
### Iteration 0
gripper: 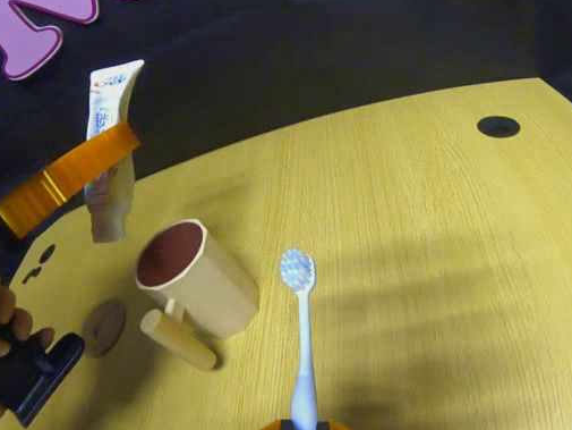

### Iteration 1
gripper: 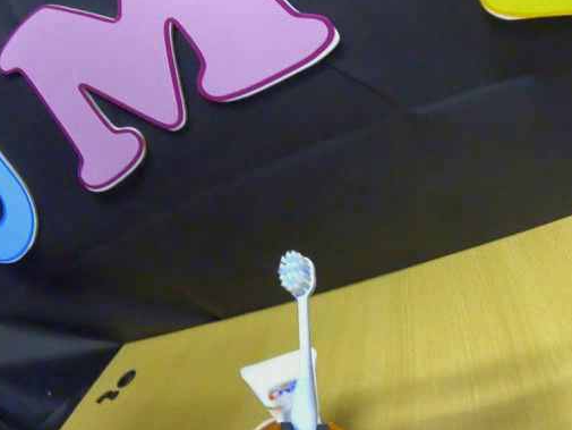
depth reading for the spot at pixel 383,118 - 34 centimeters
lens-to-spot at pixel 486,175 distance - 36 centimeters
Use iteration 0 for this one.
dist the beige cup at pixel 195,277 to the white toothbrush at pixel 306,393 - 16 centimeters
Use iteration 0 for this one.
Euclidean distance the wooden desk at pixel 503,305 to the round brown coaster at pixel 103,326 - 45 centimeters
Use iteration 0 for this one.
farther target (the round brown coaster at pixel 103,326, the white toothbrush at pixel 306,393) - the round brown coaster
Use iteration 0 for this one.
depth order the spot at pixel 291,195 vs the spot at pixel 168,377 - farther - the spot at pixel 291,195
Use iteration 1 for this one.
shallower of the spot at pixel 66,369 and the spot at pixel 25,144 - the spot at pixel 25,144
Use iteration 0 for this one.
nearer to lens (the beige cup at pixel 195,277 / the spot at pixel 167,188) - the beige cup at pixel 195,277
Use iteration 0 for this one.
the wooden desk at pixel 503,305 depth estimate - 23 centimeters
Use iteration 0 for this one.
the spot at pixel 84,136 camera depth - 53 centimeters
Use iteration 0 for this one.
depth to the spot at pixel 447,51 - 42 centimeters
